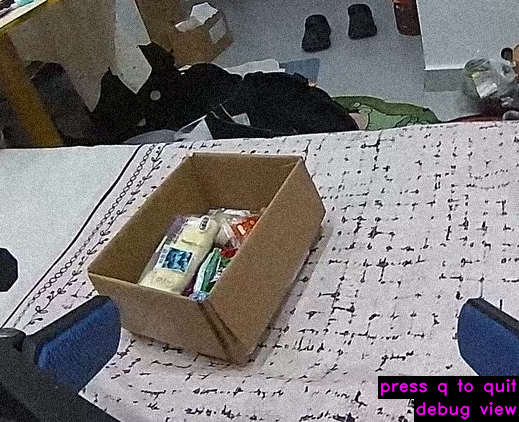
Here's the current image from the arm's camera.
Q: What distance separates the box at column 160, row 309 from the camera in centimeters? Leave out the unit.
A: 45.8
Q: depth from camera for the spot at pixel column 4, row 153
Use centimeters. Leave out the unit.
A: 103.5
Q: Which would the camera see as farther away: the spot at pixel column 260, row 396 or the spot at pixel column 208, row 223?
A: spot at pixel column 208, row 223
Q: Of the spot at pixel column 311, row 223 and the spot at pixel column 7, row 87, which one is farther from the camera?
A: spot at pixel column 7, row 87
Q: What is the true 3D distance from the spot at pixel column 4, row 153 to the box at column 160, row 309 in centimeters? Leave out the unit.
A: 76.6
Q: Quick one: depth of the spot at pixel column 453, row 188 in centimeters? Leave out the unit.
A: 55.8
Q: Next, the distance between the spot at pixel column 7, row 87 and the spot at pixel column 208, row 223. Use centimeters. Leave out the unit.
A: 91.4
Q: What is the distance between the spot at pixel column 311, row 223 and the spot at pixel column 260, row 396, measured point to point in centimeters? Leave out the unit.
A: 20.4
